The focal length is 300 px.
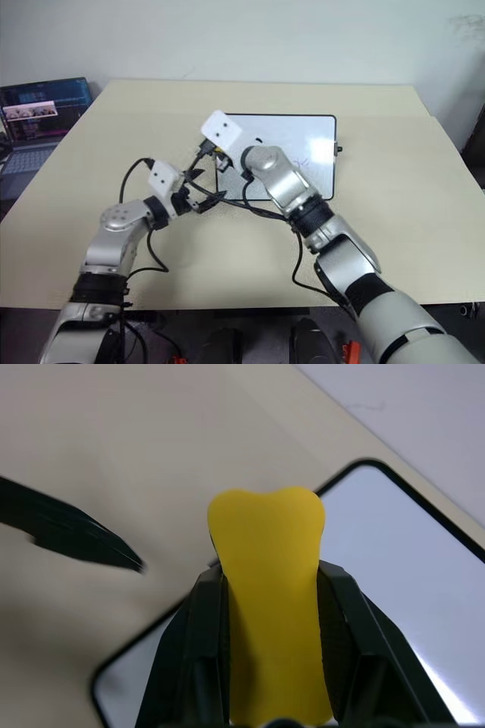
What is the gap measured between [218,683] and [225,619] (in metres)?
0.019

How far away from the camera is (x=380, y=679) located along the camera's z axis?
0.204 ft

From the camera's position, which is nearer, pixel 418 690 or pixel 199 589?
pixel 418 690

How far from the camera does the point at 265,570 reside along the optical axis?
0.293 feet

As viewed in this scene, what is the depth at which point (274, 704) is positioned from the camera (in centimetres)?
8.3

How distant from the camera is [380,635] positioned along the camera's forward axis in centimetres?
6.5

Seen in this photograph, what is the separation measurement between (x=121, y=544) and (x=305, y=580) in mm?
93

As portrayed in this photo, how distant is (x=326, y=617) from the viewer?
0.263ft

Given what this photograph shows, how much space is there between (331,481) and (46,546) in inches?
5.53

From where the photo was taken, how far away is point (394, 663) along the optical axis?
0.060 m

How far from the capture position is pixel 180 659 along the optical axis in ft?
0.206

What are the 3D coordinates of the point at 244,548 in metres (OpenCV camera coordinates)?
(0.002, 0.001, 0.091)

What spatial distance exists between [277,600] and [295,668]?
2.0 cm

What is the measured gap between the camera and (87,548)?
132 mm

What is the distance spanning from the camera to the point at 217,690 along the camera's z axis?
64 mm

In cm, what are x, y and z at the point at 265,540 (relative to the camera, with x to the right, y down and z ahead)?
(0.8, -0.2, 9.1)

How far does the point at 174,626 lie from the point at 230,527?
1.40 inches

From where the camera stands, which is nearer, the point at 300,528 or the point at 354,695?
the point at 354,695

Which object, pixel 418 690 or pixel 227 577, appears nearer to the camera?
pixel 418 690

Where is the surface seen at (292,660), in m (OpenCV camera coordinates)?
(0.015, 0.033, 0.084)
